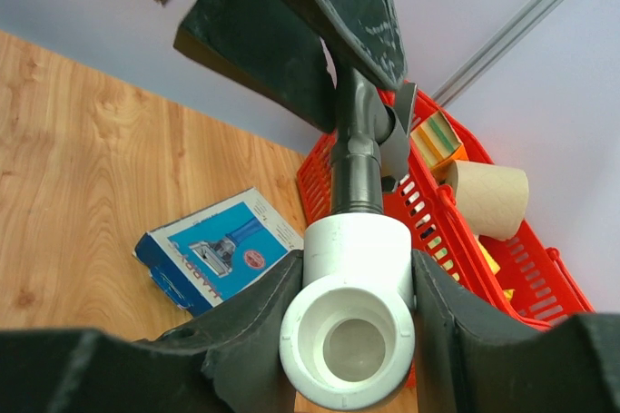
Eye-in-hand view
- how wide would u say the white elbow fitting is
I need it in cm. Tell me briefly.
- Probably around 3.3 cm.
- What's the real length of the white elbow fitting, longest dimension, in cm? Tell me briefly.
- 5.6 cm or so.
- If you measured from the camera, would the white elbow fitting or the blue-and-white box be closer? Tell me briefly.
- the white elbow fitting
